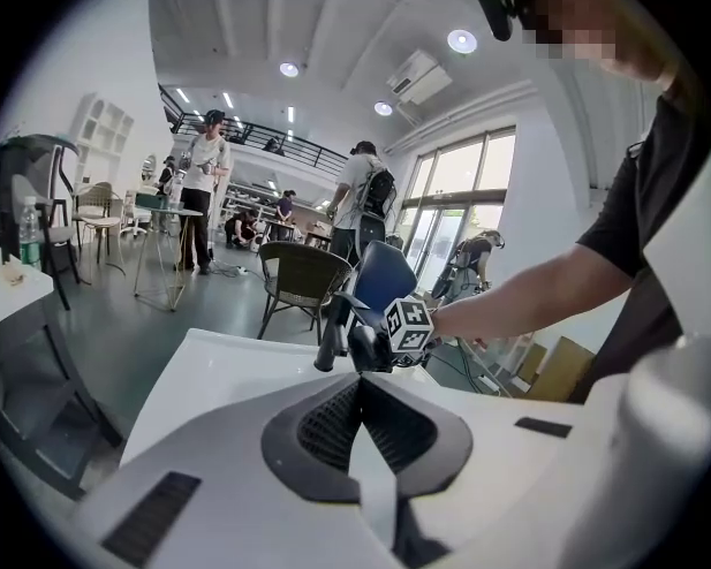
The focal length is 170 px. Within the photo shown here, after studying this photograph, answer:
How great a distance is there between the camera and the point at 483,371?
152.6 centimetres

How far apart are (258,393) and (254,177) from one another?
7442 mm

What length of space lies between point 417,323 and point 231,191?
6.889 meters

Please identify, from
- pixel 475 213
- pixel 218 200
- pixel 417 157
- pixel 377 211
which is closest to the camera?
pixel 377 211

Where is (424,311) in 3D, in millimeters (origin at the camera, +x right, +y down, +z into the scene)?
(136, 54, 326)

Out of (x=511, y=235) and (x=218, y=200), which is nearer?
(x=511, y=235)

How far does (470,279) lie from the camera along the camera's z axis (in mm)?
1954

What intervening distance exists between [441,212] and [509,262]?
7.609ft

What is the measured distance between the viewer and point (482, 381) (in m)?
1.320

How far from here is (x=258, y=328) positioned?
1.221m

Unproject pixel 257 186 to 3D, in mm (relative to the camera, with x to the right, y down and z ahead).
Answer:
(-3769, -3787, 5625)

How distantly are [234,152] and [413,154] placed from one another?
5.737 meters

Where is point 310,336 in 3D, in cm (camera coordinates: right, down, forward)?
(-35.7, 41.8, 132.9)

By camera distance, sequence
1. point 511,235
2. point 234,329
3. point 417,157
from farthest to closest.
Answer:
point 417,157, point 511,235, point 234,329

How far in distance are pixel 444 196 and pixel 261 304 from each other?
447.2 centimetres

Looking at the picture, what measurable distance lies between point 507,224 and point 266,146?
6.822 m

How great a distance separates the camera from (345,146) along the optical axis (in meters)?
5.021

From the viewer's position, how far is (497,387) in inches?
48.19

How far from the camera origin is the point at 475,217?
3002 mm

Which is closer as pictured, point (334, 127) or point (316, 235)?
point (316, 235)

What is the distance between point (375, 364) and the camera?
32.1cm

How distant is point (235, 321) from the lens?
3.873ft

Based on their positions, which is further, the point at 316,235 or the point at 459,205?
the point at 459,205
